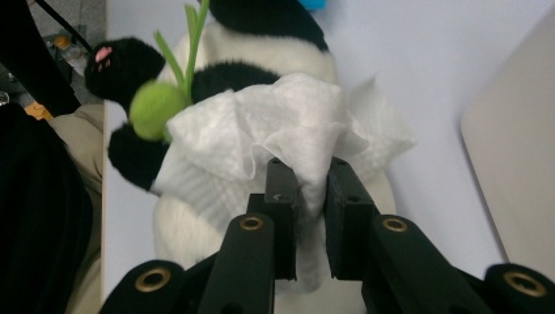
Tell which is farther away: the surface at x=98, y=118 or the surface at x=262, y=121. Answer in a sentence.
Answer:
Seen from the camera, of the surface at x=98, y=118 and the surface at x=262, y=121 the further one is the surface at x=98, y=118.
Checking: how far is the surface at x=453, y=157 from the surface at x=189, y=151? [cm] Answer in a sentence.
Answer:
The surface at x=453, y=157 and the surface at x=189, y=151 are 22.8 cm apart.
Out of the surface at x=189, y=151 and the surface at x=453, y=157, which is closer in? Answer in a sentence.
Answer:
Of the surface at x=453, y=157 and the surface at x=189, y=151, the one nearer the lens is the surface at x=189, y=151.
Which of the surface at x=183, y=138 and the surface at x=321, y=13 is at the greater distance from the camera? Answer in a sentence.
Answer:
Between the surface at x=183, y=138 and the surface at x=321, y=13, the one lying at greater depth is the surface at x=321, y=13.
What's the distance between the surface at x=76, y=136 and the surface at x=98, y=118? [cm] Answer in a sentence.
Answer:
The straight-line distance between the surface at x=76, y=136 and the surface at x=98, y=118 is 4.5 cm.
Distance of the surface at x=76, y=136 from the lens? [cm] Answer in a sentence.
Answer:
The surface at x=76, y=136 lies at roughly 37.0 cm from the camera.
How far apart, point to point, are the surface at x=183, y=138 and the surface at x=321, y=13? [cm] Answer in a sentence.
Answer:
The real-world distance between the surface at x=183, y=138 and the surface at x=321, y=13 is approximately 27.9 cm.
